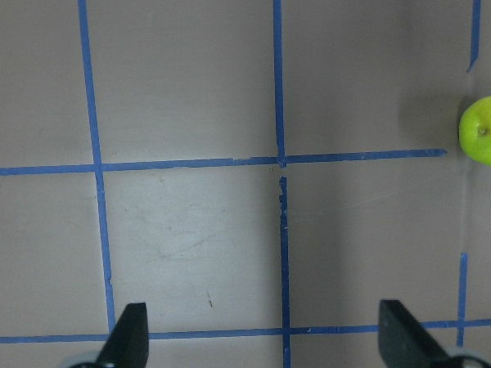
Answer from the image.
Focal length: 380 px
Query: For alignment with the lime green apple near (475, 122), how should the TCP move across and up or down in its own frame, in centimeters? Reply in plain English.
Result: The gripper should go 27.3 centimetres right and 8.5 centimetres up.
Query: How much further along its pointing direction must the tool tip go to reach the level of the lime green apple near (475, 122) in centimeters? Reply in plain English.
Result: 29.8 centimetres or so.
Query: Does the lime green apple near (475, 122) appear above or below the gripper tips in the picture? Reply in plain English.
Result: The lime green apple near (475, 122) appears above the gripper tips in the picture.
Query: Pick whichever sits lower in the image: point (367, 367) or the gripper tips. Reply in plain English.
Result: In the image, point (367, 367) appears lower than the gripper tips.
